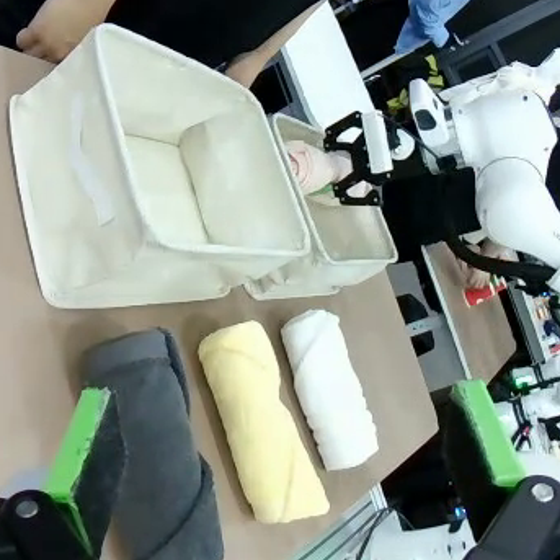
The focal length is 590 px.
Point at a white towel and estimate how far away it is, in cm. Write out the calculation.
Position in the image: (327, 382)
Endpoints: (303, 314), (355, 466)
Span in pixels = √((355 - 303)² + (466 - 314)²) = 161 px
Real span ≈ 21.3 cm
Depth = focal length × real span / span in pixels = 590 × 21.3 / 161 = 78.1 cm
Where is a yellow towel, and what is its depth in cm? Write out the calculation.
Position in the image: (283, 487)
Endpoints: (227, 438), (289, 415)
Span in pixels = √((289 - 227)² + (438 - 415)²) = 66 px
Real span ≈ 6.8 cm
Depth = focal length × real span / span in pixels = 590 × 6.8 / 66 = 60.8 cm
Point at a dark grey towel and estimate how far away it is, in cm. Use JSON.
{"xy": [167, 516], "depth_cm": 41.8}
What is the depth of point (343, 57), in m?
1.778
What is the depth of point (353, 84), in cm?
174.5
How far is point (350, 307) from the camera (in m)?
1.016
